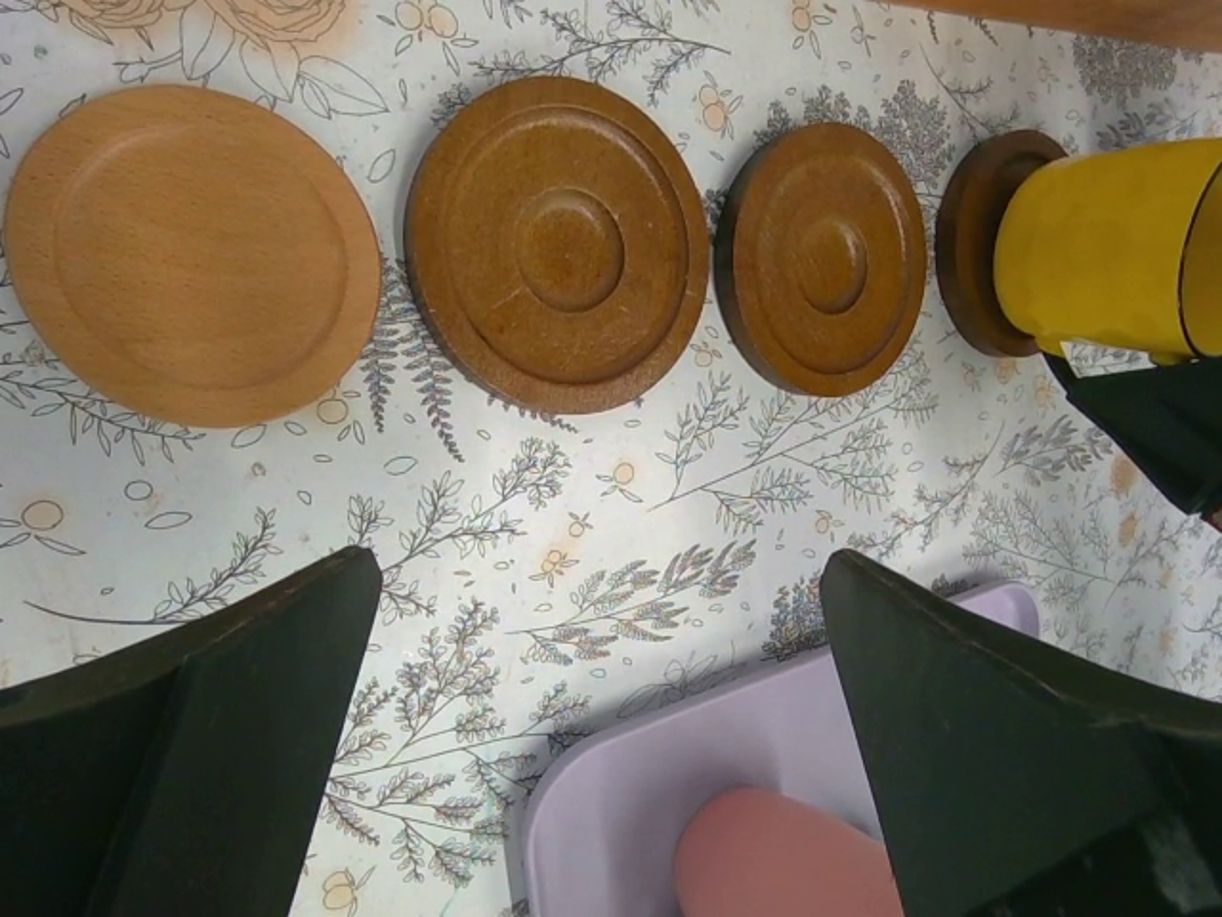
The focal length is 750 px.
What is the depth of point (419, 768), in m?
0.252
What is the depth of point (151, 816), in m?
0.077
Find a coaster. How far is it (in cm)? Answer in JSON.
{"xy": [193, 247], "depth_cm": 19.7}
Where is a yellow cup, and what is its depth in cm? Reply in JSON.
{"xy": [1110, 239], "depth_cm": 29.7}
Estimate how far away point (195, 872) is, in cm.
8.5
